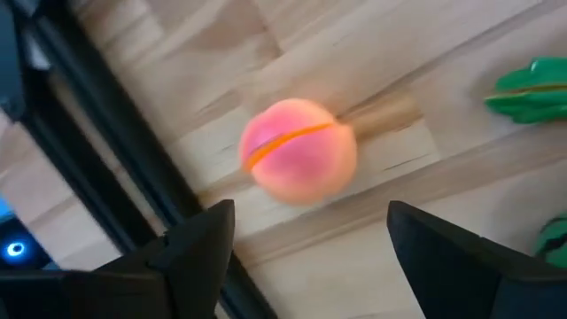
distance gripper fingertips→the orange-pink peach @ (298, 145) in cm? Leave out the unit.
3.1
